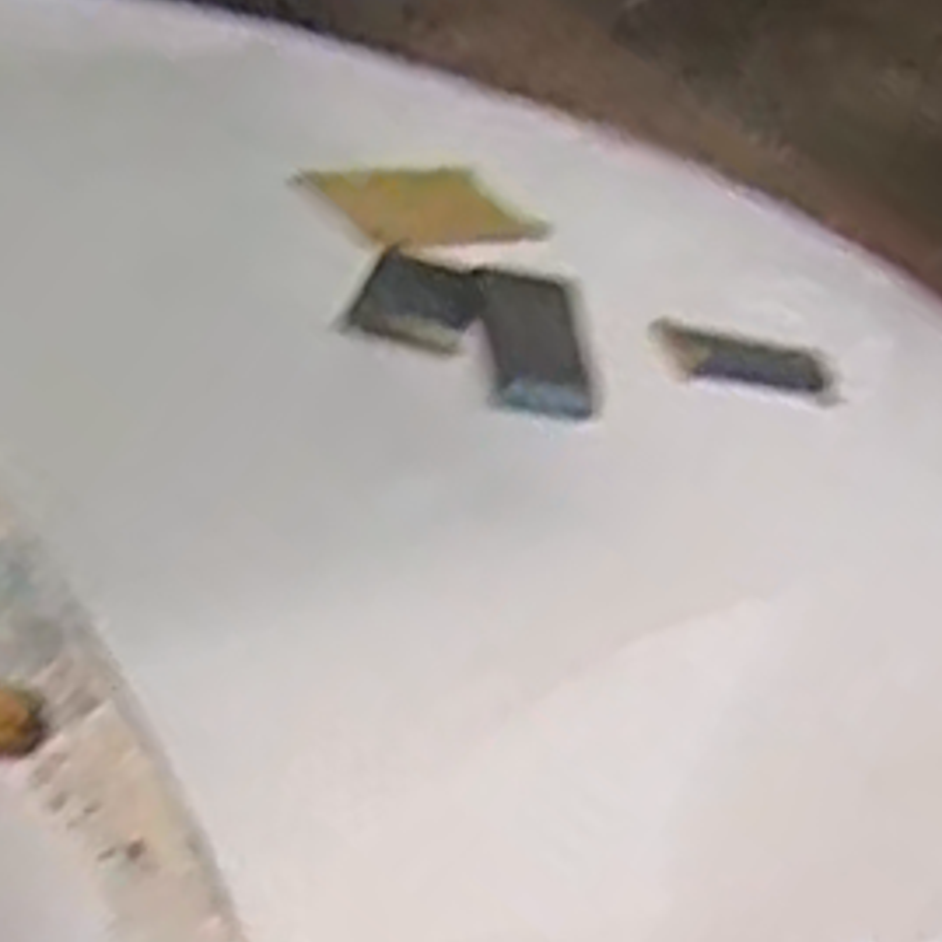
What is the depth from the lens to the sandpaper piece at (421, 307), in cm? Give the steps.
Edge pixels: (359, 286), (480, 321)
Physical span across the view ≈ 7.7 cm
Span in the image = sqrt((480 - 359)^2 + (321 - 286)^2) = 126 px
Focal length ≈ 1960 px
Depth = focal length * physical span / span in the image = 1960 * 7.7 / 126 = 119.8 cm
